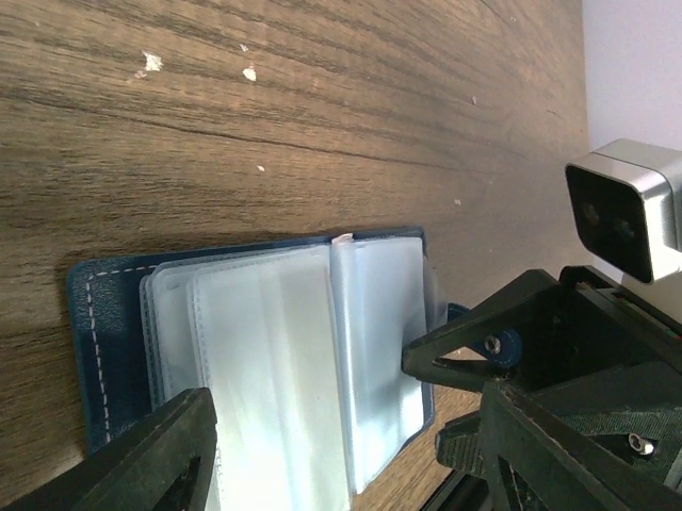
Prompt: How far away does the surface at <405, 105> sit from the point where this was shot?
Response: Approximately 21.0cm

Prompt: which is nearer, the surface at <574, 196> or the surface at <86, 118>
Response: The surface at <86, 118>

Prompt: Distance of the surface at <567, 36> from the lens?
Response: Approximately 51.8cm

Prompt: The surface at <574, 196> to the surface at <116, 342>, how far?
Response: Approximately 16.8cm

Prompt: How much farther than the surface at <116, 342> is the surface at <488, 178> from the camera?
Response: Approximately 20.1cm

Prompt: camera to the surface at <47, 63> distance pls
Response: Approximately 9.1cm

